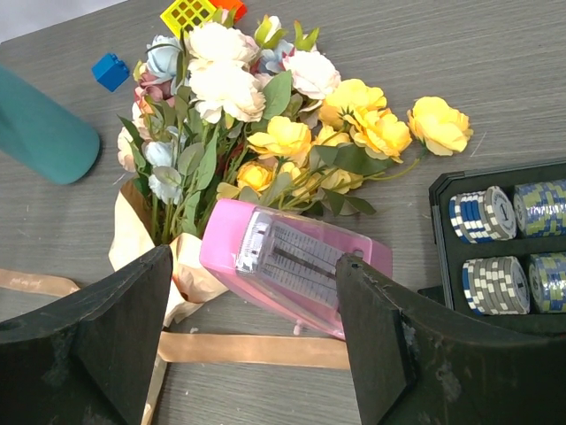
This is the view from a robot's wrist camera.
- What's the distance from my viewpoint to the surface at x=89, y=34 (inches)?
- About 25.5 inches
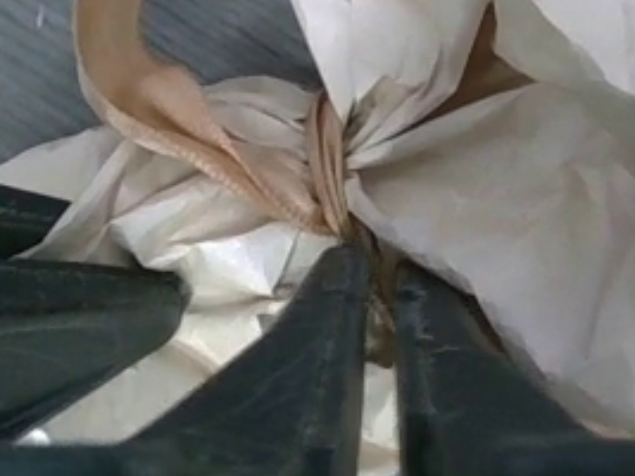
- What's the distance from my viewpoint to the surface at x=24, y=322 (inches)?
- About 5.1 inches
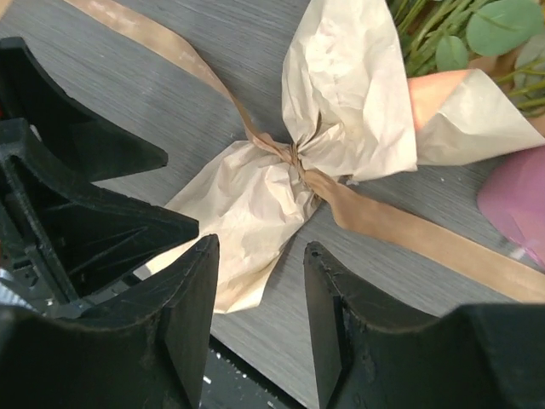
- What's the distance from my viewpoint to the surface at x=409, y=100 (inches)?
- About 8.1 inches
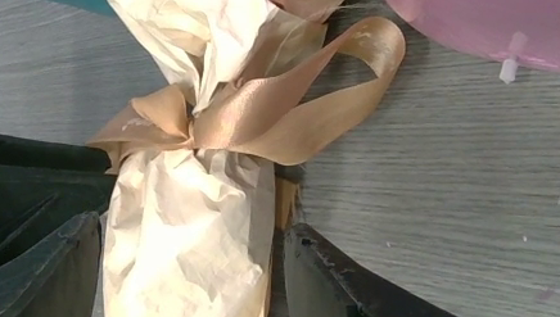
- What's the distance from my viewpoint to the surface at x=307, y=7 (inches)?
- About 9.1 inches
